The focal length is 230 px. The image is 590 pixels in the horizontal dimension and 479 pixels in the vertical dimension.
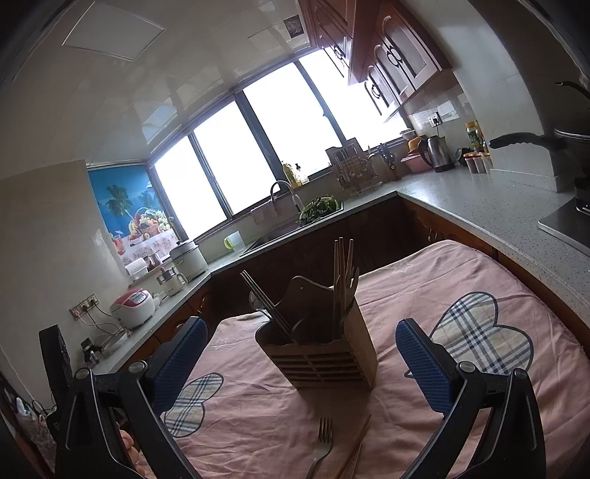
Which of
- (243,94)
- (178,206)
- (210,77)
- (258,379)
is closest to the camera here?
(258,379)

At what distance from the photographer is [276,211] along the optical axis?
6.360 feet

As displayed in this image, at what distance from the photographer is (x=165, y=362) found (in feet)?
0.225

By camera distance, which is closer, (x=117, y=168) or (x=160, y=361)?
(x=160, y=361)

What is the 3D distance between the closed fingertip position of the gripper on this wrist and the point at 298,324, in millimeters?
181

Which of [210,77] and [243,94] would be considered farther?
[243,94]

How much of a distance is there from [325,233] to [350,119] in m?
1.196

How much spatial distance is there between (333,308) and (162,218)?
2.518 meters

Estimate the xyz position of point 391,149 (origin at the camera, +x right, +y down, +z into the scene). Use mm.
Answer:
(721, -815, 1555)

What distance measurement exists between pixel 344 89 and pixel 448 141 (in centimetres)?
109.1

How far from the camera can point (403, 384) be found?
260mm

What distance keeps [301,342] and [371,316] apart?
0.216m

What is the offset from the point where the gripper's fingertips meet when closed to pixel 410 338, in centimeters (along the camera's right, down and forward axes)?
(5.0, 0.4, -3.8)

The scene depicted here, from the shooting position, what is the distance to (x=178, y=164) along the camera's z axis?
2.164 meters

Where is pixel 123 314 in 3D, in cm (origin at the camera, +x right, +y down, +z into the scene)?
(-108.7, 38.0, 104.8)

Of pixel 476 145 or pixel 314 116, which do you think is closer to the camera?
pixel 476 145

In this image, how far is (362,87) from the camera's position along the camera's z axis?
4.916ft

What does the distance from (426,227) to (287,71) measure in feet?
6.382

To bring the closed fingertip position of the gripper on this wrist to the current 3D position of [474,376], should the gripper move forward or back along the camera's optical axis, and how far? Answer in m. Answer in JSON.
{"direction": "back", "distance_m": 0.075}

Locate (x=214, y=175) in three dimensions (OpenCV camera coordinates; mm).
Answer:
(-893, -812, 2162)

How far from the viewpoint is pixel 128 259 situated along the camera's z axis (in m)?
1.616

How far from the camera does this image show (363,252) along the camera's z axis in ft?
4.555

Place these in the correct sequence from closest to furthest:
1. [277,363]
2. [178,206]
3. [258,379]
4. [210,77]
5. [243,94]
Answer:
[277,363] < [258,379] < [210,77] < [243,94] < [178,206]

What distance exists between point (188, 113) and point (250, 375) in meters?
2.412

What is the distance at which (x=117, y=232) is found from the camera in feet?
5.127

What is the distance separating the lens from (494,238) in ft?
1.143

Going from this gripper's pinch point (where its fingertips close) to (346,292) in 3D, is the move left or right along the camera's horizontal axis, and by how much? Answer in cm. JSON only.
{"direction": "right", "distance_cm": 6.0}
